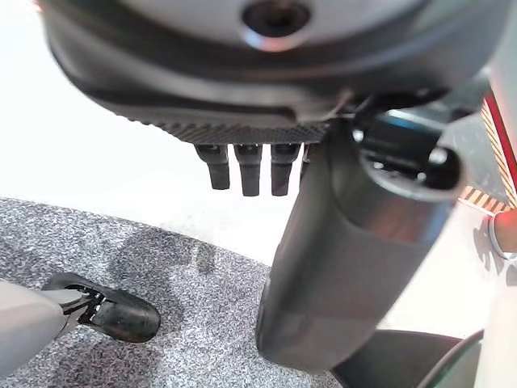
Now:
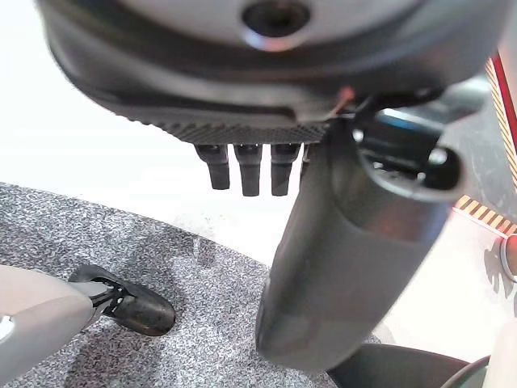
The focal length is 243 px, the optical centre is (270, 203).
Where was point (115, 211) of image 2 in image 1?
[88, 214]
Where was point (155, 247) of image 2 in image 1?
[134, 250]
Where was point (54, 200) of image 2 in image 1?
[21, 206]
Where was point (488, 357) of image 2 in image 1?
[482, 331]
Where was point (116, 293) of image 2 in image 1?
[93, 299]
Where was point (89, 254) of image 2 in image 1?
[62, 261]
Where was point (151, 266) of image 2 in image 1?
[131, 269]
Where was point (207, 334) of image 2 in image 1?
[196, 335]
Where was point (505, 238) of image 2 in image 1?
[492, 216]
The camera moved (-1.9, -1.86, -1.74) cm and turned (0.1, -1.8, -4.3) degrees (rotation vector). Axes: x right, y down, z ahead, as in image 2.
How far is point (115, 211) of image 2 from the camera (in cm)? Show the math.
Same point in image 1: (88, 214)
Lens distortion: small
Without the rotation = (88, 214) rotated by (-0.1, 1.8, 4.3) degrees = (99, 201)
Disparity in x = 99 − 115 = -16 px
Pixels from centre = 99 − 270 = -171 px
Depth = (focal length × move right − pixels from centre × move ahead) ÷ disparity = (243 × (-1.9) − (-171) × (-1.74)) ÷ (-16) = (-461.7 − 297.54) ÷ (-16) = -759.24 ÷ (-16) = 47.5 cm
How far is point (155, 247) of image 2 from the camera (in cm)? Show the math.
Same point in image 1: (134, 250)
Lens distortion: small
Without the rotation = (134, 250) rotated by (-0.1, 1.8, 4.3) degrees = (141, 240)
Disparity in x = 141 − 155 = -14 px
Pixels from centre = 141 − 270 = -129 px
Depth = (focal length × move right − pixels from centre × move ahead) ÷ disparity = (243 × (-1.9) − (-129) × (-1.74)) ÷ (-14) = (-461.7 − 224.46) ÷ (-14) = -686.16 ÷ (-14) = 49.0 cm
